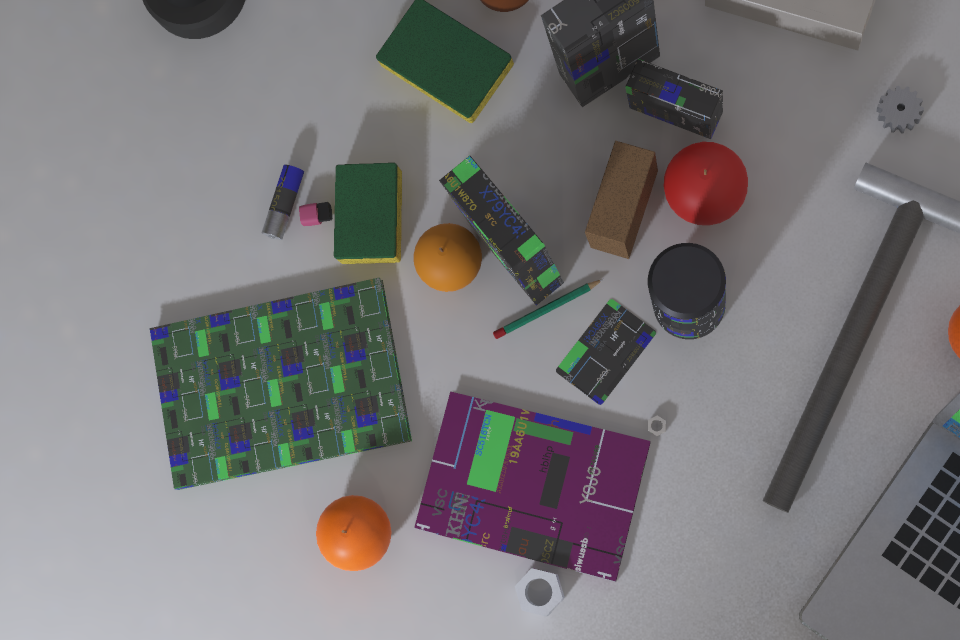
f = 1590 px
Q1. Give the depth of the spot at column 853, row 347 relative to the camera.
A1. 1.41 meters

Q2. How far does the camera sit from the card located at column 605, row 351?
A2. 1.47 meters

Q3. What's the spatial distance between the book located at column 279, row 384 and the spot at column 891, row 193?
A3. 0.59 meters

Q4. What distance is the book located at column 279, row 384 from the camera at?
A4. 1.50 meters

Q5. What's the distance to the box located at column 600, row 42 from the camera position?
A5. 1.38 meters

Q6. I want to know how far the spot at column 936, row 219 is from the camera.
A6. 1.42 meters

